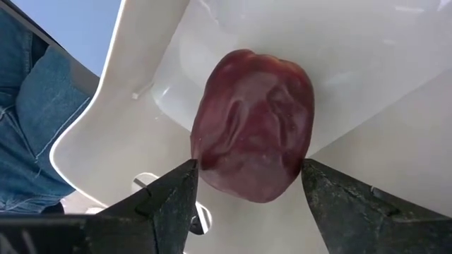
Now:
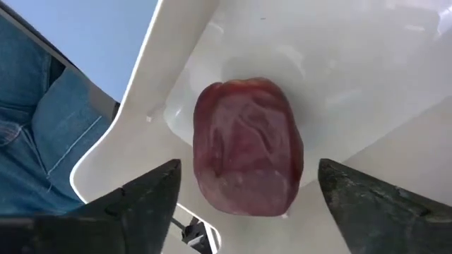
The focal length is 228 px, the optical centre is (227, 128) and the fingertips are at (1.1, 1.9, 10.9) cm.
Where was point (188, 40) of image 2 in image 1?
[175, 9]
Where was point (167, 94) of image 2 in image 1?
[154, 70]
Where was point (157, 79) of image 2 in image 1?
[141, 52]
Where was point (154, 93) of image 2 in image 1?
[140, 67]
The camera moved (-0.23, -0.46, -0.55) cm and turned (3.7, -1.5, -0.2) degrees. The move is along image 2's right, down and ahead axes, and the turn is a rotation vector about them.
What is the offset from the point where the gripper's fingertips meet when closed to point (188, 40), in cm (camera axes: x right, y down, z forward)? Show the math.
In image 1: (175, 9)
Lens distortion: small
With the camera's turn undone = (175, 9) rotated by (-3.7, 1.5, 0.2) degrees = (183, 28)
Disparity in y = 28 − 40 = -12 px
Pixels from centre = 28 − 128 = -100 px
Depth = (focal length × move down − pixels from centre × move ahead) ÷ disparity = (228 × (-0.46) − (-100) × (-0.55)) ÷ (-12) = (-104.88 − 55) ÷ (-12) = -159.88 ÷ (-12) = 13.3 cm
Right of the camera = (x − centre x) × depth ÷ focal length = (188 − 227) × 13.3 ÷ 228 = -2.3 cm
Down from the camera = (y − centre y) × depth ÷ focal length = (40 − 128) × 13.3 ÷ 228 = -5.1 cm
Offset = (right, down, depth) − fingertips = (-2.3, -5.1, 13.3) − (1.1, 1.9, 10.9) = (-3.4, -7.0, 2.4) cm
Would the fingertips close on that exact spot? no
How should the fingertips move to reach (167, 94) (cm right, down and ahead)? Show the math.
In image 1: (154, 70)
Lens distortion: small
With the camera's turn undone = (154, 70) rotated by (-3.7, 1.5, 0.2) degrees = (162, 86)
Disparity in y = 86 − 94 = -8 px, too small to triangulate
Depth ≈ 15.8 cm
Right of the camera = (x − centre x) × depth ÷ focal length = (167 − 227) × 15.8 ÷ 228 = -4.2 cm
Down from the camera = (y − centre y) × depth ÷ focal length = (94 − 128) × 15.8 ÷ 228 = -2.4 cm
Offset = (right, down, depth) − fingertips = (-4.2, -2.4, 15.8) − (1.1, 1.9, 10.9) = (-5.3, -4.3, 4.9) cm
Would the fingertips close on that exact spot? no
